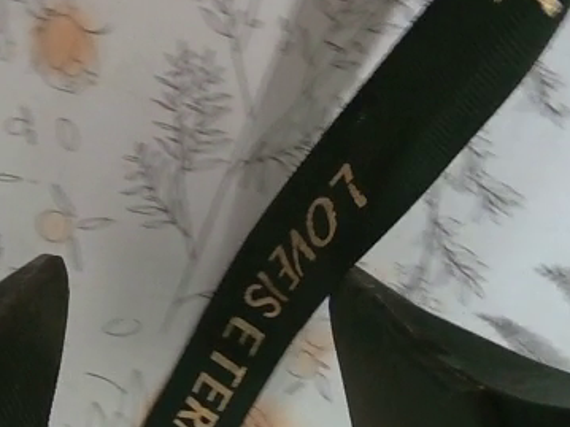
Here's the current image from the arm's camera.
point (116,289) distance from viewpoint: 16.6 centimeters.
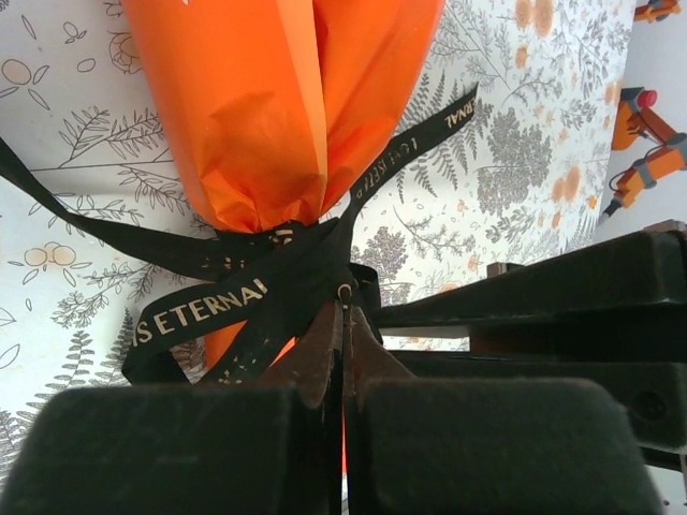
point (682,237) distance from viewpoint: 11.8 centimeters.
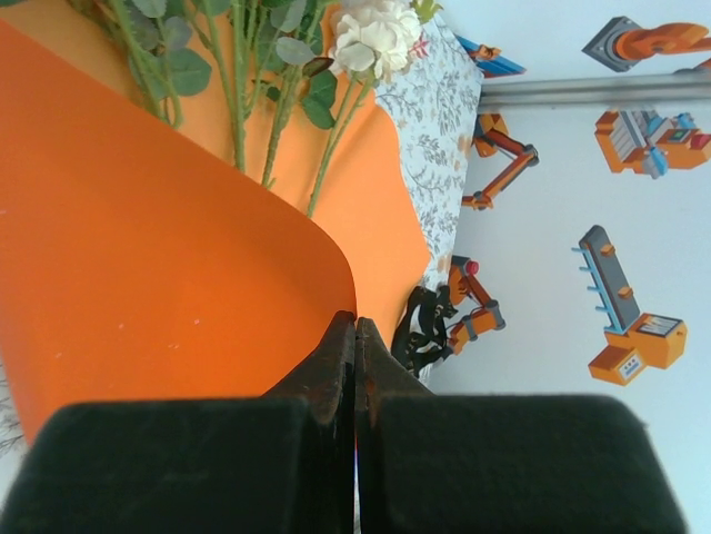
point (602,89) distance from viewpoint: 69.0 centimeters.
